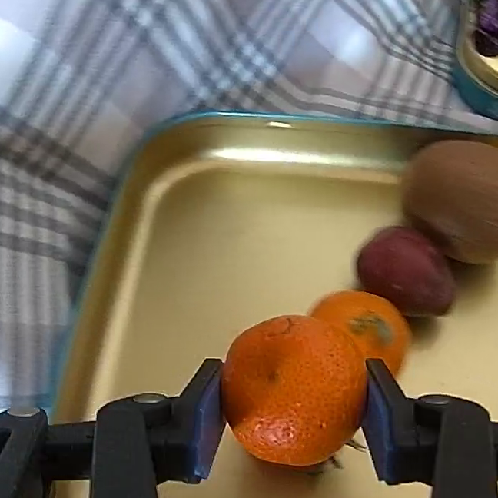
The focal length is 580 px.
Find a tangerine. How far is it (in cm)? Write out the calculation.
Pixel: (293, 378)
Endpoints: (290, 465), (296, 315)
Size in the image = sqrt((296 - 290)^2 + (465 - 315)^2) = 150 px
Physical size: about 3.6 cm
Distance = focal length * physical size / size in the image = 580 * 3.6 / 150 = 13.9 cm
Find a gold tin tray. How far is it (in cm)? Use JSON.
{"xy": [238, 219], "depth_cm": 26.5}
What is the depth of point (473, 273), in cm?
25.2
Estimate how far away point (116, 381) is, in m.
0.22
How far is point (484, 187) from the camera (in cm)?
23.0
